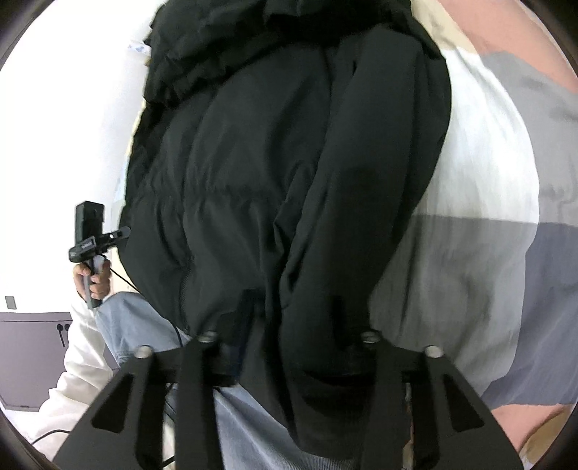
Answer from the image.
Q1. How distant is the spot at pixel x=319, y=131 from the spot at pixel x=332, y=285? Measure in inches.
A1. Looks like 3.8 in.

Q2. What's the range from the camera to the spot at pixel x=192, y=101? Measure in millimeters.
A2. Looks like 261 mm.

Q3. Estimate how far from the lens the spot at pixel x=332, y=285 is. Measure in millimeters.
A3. Looks like 99 mm.

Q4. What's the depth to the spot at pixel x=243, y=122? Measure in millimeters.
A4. Roughly 171 mm.

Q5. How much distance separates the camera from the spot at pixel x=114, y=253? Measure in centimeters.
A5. It's about 61.0 cm away.

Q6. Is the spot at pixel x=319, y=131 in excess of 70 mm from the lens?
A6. Yes

